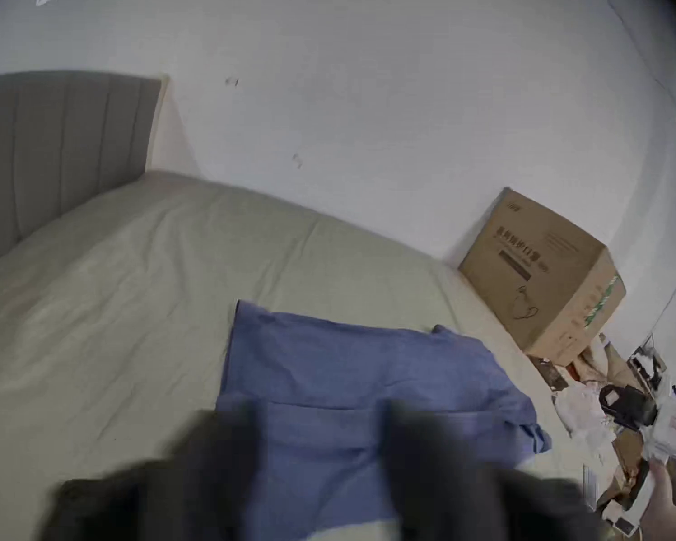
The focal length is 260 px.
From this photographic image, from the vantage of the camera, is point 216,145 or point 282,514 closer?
point 282,514

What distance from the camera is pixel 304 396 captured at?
29.5cm

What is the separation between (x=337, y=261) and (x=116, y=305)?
0.525 meters

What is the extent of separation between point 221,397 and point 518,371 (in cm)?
78.1

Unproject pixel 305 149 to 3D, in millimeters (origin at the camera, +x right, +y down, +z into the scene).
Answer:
(-114, -464, 908)

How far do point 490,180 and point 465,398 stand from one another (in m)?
1.054

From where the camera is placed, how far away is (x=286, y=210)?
2.926ft

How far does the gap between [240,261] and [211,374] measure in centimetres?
27.9

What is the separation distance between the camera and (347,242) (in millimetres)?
846

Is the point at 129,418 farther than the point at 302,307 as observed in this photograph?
No

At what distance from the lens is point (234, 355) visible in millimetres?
304

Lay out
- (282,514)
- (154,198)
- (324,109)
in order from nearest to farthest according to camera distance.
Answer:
1. (282,514)
2. (154,198)
3. (324,109)

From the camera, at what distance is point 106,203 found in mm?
481

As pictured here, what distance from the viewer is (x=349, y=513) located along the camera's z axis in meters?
0.176

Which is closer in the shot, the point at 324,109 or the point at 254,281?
the point at 254,281

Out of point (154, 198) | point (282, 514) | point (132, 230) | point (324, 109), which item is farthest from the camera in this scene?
point (324, 109)

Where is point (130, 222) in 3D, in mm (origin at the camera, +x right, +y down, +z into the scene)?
(-468, -124, 455)

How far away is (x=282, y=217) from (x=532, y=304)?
3.161 ft

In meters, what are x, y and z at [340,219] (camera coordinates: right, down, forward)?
(0.011, -0.211, 1.056)

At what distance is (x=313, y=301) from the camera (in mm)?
486

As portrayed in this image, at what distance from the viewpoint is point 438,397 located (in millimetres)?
378

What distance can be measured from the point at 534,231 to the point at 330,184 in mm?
871

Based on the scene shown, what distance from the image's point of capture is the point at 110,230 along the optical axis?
1.310 ft
